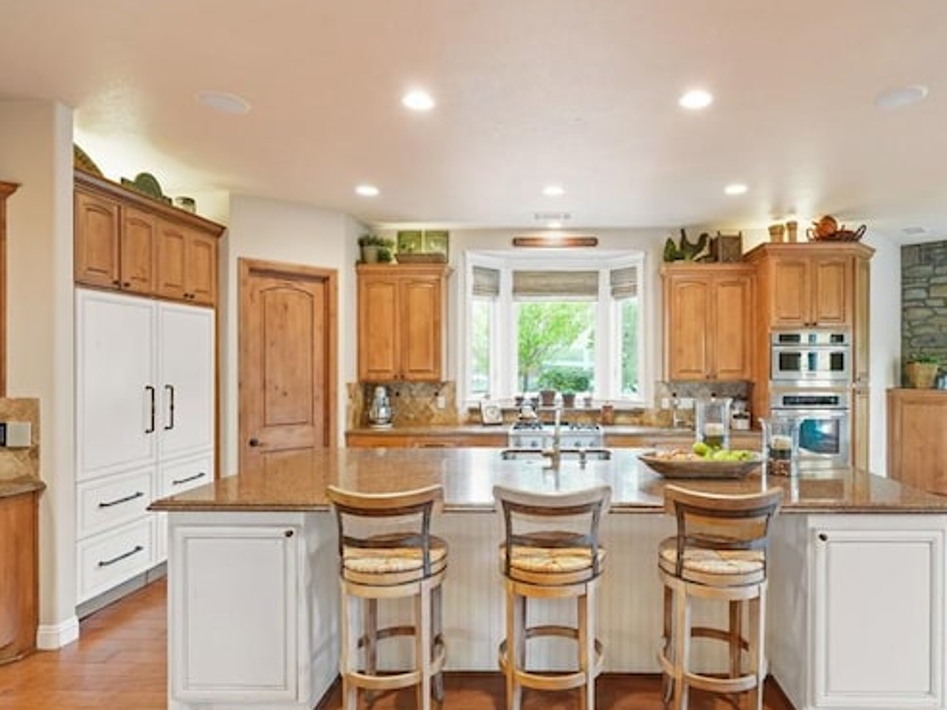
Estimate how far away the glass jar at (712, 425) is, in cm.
297.5
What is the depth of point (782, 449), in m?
2.832
